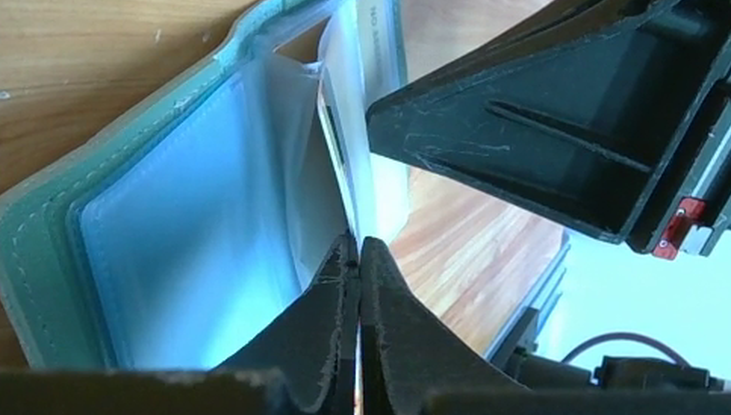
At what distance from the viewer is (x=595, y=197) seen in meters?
0.193

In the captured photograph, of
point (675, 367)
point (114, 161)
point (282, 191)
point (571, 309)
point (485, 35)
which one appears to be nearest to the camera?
point (114, 161)

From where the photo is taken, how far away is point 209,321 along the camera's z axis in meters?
0.151

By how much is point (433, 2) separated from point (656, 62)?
108mm

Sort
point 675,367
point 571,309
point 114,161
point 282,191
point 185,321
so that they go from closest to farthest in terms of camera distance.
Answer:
1. point 114,161
2. point 185,321
3. point 282,191
4. point 675,367
5. point 571,309

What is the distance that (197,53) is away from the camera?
0.465 feet

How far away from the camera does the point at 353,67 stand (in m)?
0.180

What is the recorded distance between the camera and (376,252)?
130mm

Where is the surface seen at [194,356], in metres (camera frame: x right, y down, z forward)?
(-0.038, 0.033, 0.147)

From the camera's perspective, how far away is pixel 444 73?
185 millimetres

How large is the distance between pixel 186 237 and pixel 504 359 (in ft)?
1.341

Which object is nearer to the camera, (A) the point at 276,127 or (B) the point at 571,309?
(A) the point at 276,127

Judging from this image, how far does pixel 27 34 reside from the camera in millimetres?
104

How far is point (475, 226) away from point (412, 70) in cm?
15.5

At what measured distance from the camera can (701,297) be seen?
722mm

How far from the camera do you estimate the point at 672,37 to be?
0.167 m

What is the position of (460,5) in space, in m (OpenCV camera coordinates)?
(0.042, -0.090, 0.286)

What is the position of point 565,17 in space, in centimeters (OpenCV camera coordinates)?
(5.6, -5.3, 18.0)

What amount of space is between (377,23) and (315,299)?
10.7cm

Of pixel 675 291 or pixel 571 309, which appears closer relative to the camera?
pixel 675 291

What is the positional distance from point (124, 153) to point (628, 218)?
0.134 metres

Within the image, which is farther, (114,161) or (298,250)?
(298,250)

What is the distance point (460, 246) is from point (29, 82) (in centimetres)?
28.1
